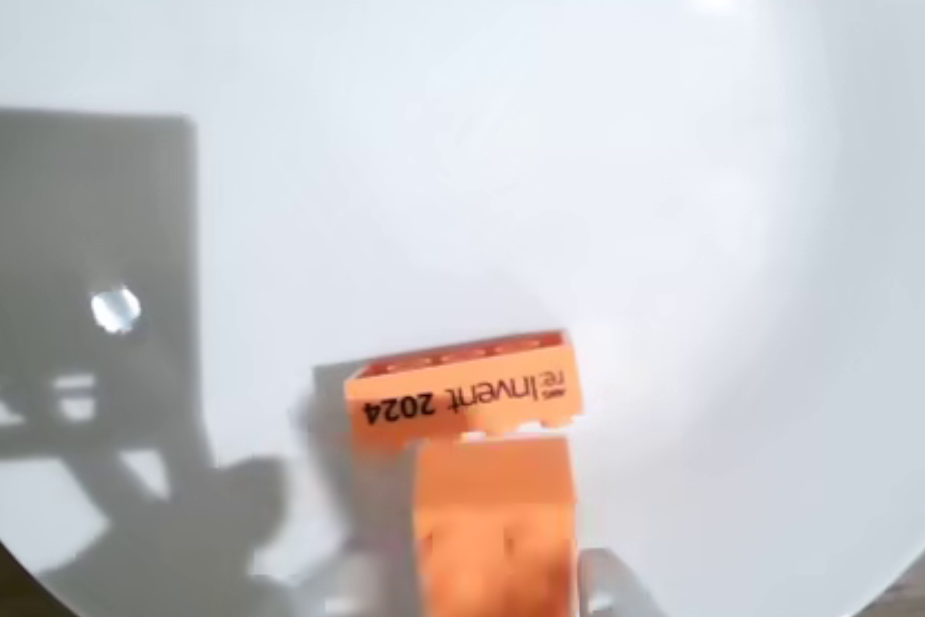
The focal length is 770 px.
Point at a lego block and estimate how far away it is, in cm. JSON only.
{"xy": [491, 386], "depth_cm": 11.2}
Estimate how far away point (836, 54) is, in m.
0.128
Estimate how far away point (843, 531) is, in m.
0.114
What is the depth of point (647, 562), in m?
0.117
